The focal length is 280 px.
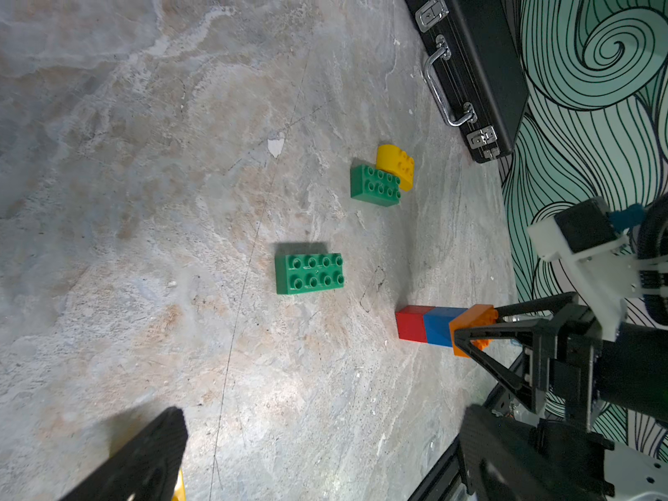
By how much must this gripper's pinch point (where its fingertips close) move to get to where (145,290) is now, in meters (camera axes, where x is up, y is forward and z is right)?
(0.027, 0.089, -0.123)

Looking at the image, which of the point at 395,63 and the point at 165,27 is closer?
the point at 165,27

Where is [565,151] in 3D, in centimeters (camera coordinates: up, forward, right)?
(19.4, 61.2, 48.5)

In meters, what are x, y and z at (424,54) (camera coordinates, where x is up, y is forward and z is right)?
(0.293, 0.461, 0.144)

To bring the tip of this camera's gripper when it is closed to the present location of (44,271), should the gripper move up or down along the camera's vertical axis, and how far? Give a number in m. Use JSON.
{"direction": "up", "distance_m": 0.041}

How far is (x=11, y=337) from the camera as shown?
0.464ft

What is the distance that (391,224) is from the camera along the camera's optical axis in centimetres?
36.7

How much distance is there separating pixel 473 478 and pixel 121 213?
0.729 feet

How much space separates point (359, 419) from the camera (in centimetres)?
30.0

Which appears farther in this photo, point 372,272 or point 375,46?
point 375,46

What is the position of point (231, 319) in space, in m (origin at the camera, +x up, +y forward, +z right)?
(-0.052, 0.219, -0.082)

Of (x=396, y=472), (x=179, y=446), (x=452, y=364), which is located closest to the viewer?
(x=179, y=446)

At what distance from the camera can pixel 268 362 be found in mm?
237

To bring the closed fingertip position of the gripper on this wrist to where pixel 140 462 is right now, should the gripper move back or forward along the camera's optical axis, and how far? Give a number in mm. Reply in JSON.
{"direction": "back", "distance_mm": 25}

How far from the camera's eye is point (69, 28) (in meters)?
0.170

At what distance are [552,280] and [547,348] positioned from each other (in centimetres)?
57.9

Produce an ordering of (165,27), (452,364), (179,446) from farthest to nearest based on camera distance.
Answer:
(452,364) → (165,27) → (179,446)

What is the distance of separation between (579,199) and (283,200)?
0.667 metres

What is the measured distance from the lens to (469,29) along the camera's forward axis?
0.424m

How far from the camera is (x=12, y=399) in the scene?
139 mm

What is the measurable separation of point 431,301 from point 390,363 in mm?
117

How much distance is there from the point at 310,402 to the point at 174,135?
24.1 cm

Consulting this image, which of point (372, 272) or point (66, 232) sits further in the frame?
point (372, 272)

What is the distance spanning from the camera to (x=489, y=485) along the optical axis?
3.22 inches

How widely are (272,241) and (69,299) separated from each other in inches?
5.51

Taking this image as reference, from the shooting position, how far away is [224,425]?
8.22 inches

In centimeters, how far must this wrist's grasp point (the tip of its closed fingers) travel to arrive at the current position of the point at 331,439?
21.7
